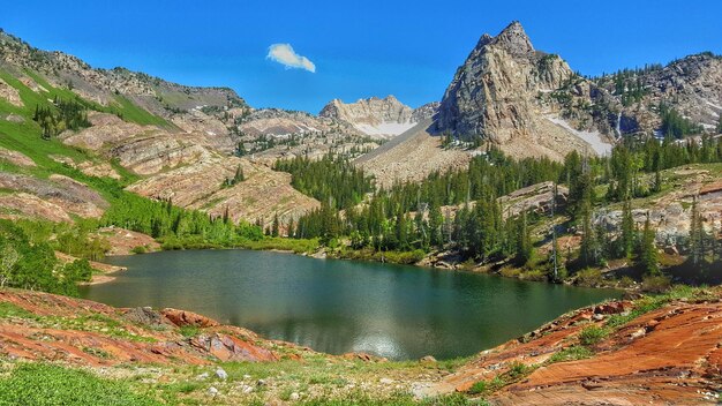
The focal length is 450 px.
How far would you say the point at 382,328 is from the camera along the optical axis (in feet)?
204

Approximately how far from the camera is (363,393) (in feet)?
67.7

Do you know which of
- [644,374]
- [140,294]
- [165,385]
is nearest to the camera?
[644,374]

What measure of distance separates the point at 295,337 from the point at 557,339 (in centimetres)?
3717

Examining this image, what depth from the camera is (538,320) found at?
224ft

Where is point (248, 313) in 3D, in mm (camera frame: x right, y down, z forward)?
(-17401, 17045, 68875)

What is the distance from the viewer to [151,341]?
33.0 metres

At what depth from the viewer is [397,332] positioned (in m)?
60.0

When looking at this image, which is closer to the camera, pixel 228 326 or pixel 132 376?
pixel 132 376

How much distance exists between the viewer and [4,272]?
5928 centimetres

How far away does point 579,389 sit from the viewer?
15.9 m

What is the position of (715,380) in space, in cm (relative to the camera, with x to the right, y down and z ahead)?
(1109, 553, 1391)

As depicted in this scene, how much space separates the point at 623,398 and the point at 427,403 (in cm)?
701

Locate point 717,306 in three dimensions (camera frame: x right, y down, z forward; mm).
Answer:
(17331, 5012, 21609)

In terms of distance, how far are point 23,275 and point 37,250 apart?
860cm

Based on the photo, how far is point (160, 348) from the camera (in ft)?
100

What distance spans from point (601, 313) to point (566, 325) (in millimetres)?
2466

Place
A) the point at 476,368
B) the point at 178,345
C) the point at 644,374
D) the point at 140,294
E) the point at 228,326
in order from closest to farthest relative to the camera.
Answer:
the point at 644,374 → the point at 476,368 → the point at 178,345 → the point at 228,326 → the point at 140,294

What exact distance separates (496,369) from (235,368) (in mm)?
15478

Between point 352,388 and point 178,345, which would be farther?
point 178,345

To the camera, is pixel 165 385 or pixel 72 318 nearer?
pixel 165 385

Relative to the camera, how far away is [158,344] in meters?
31.8

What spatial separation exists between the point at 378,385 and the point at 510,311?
189ft
